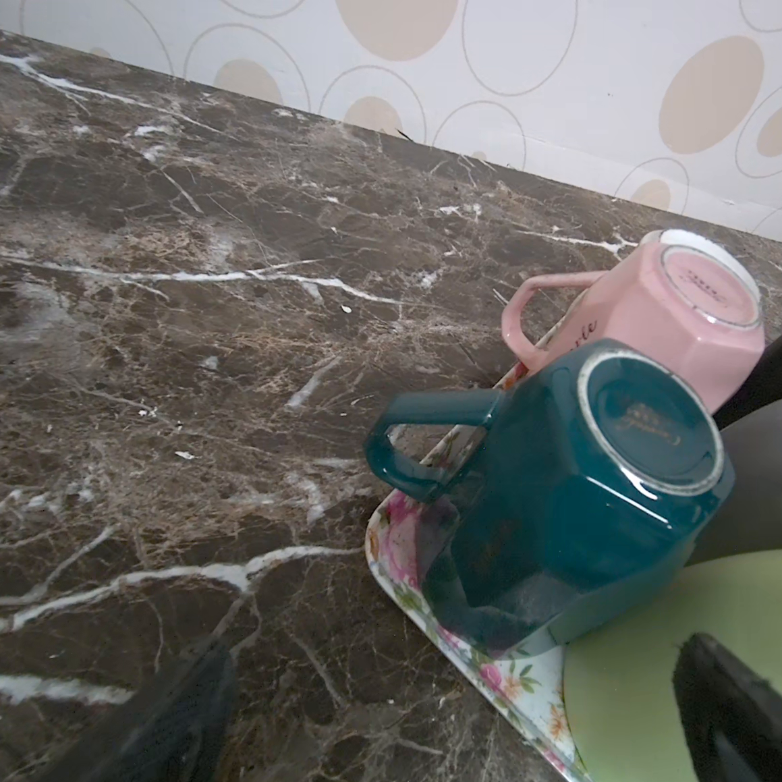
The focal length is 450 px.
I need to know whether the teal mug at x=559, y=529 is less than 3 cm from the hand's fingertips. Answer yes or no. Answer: No
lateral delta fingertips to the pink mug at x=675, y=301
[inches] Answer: About 3.5 in right, I think.
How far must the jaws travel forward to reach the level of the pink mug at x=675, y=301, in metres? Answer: Roughly 0.110 m.
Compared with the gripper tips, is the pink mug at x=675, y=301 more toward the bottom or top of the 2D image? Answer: The pink mug at x=675, y=301 is closer to the top edge than the gripper tips.
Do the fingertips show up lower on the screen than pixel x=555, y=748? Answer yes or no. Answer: No.
